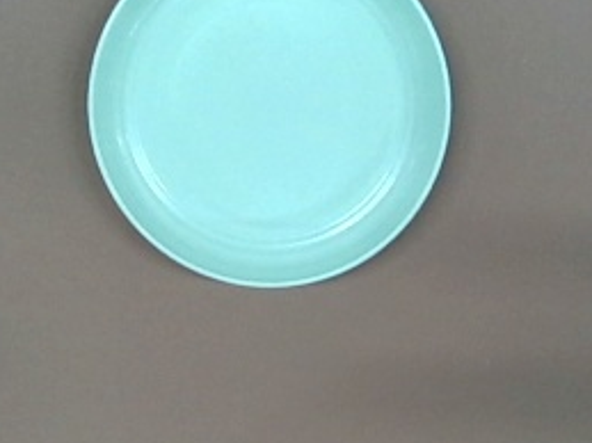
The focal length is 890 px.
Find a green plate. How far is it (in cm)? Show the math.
Pixel: (270, 103)
Endpoints: (88, 105), (451, 105)
Span in pixels = 451 - 88 = 363 px
Actual span: about 19.8 cm
Distance from the camera = focal length * actual span / span in pixels = 890 * 19.8 / 363 = 48.5 cm
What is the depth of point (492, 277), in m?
0.537
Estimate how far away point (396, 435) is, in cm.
56.8
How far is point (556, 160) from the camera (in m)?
0.516
